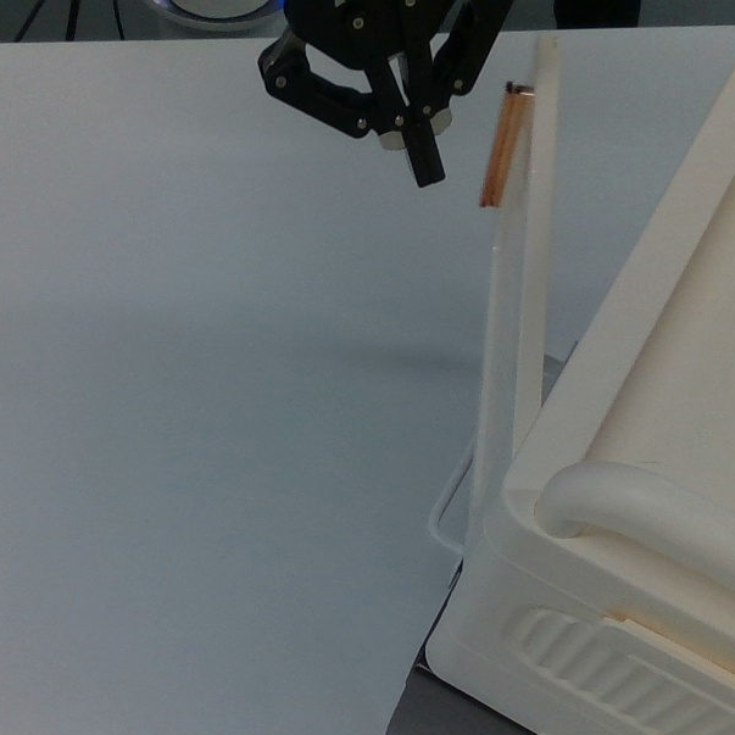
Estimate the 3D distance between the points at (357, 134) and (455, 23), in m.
0.07
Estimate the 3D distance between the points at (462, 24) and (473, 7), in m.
0.02
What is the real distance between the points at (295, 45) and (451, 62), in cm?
8.1
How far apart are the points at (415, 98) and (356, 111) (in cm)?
2.9
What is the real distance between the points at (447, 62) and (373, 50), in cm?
5.1
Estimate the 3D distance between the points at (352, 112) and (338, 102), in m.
0.009
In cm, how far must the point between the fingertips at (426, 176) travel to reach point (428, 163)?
1.8
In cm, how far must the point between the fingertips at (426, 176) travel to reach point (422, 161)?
1.8
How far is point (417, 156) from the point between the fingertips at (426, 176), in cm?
2.3
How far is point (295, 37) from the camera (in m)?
0.51
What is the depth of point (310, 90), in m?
0.52
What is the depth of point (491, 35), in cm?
51.6
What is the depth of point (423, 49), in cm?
51.0
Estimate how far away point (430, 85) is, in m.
0.53
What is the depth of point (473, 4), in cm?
50.6
